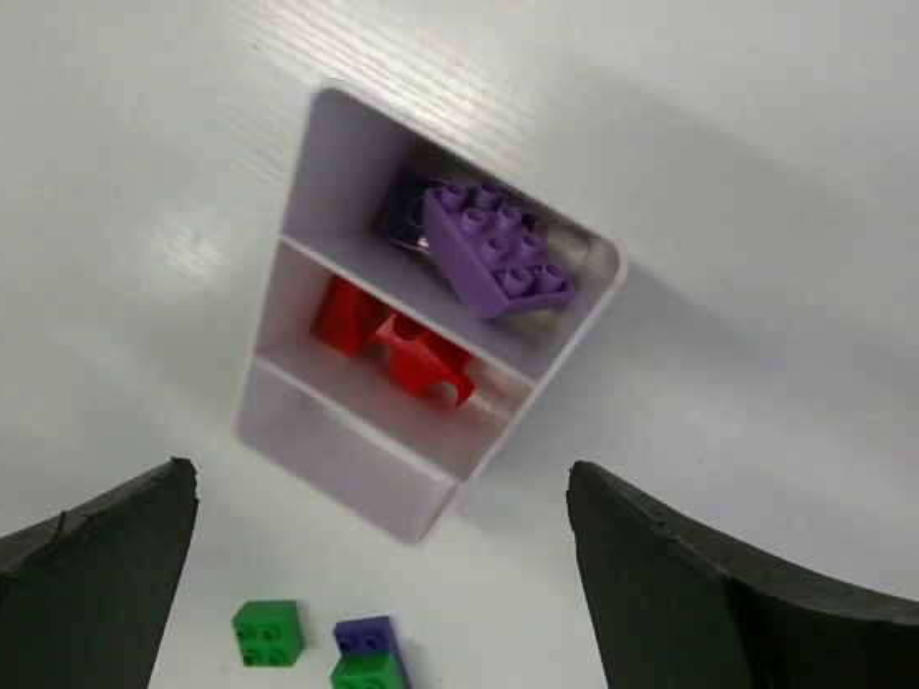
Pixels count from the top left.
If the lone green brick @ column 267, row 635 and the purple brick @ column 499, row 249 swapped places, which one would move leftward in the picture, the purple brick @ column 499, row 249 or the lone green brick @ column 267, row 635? the purple brick
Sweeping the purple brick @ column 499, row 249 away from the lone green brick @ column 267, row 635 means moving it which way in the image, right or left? right
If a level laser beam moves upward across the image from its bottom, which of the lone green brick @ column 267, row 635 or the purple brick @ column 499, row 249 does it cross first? the lone green brick
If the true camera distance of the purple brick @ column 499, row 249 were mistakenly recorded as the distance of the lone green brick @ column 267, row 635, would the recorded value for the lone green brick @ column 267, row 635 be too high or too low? too low
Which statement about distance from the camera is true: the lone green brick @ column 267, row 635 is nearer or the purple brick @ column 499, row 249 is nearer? the purple brick is nearer
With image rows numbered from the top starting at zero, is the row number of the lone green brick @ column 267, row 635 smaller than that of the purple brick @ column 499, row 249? no
